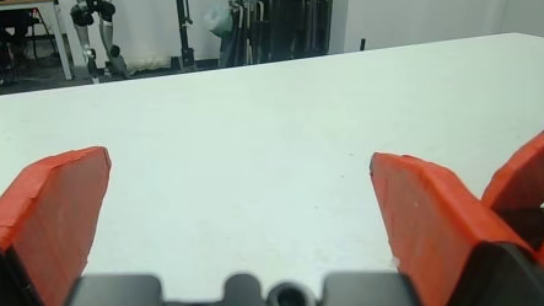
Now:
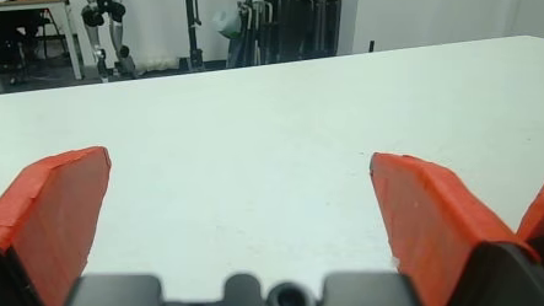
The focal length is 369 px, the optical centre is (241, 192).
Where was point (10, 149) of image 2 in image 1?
[1, 151]
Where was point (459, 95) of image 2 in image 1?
[450, 92]
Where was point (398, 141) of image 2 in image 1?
[390, 141]
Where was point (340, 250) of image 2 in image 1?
[336, 249]
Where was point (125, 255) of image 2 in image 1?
[120, 257]
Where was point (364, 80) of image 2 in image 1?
[356, 78]
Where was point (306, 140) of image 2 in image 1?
[300, 139]
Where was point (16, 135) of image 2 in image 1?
[7, 138]
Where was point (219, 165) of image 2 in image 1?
[213, 165]
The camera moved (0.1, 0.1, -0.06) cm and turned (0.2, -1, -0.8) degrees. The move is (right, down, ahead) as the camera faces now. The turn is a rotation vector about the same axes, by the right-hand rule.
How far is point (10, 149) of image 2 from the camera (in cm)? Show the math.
In image 1: (1, 151)
Lens distortion: small
Corrected for the turn = (1, 151) rotated by (-0.2, 1, 0.8) degrees = (11, 149)
Disparity in x = 11 - 10 = 1 px, too small to triangulate
Estimated depth ≈ 35.8 cm
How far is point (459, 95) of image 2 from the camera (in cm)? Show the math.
In image 1: (450, 92)
Lens distortion: small
Corrected for the turn = (450, 92) rotated by (-0.2, 1, 0.8) degrees = (460, 95)
Disparity in x = 460 - 459 = 1 px, too small to triangulate
Estimated depth ≈ 47.0 cm
